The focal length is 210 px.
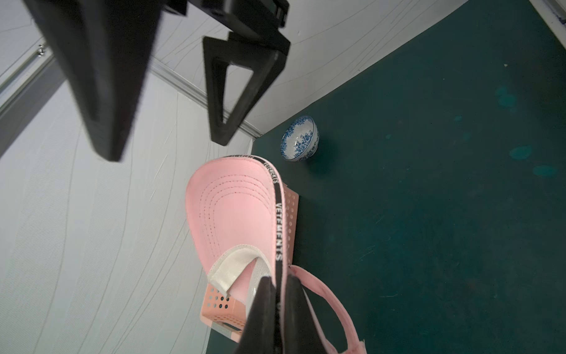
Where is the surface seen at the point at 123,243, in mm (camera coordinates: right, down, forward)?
(-383, 149, 501)

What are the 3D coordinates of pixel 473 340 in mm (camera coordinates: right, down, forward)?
(202, 162, 230)

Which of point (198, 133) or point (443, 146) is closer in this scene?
point (443, 146)

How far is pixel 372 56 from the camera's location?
1.745 feet

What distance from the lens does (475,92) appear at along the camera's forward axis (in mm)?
312

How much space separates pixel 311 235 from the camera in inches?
17.31

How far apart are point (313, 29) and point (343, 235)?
45.1cm

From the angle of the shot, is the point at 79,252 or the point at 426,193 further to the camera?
the point at 79,252

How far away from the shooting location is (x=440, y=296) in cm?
26.0

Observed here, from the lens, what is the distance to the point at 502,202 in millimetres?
250

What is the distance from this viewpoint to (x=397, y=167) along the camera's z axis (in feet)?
1.18

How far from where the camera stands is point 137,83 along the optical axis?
74 millimetres

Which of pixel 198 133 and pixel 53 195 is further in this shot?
pixel 198 133

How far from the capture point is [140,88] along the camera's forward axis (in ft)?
0.25

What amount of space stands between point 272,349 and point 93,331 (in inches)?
23.47

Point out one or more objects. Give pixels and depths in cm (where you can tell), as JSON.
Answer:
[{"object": "blue-and-white porcelain bowl", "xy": [300, 138], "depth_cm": 55.7}, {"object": "pink baseball cap", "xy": [231, 216]}]

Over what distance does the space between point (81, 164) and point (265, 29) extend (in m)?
0.58

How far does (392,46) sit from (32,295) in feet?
2.95
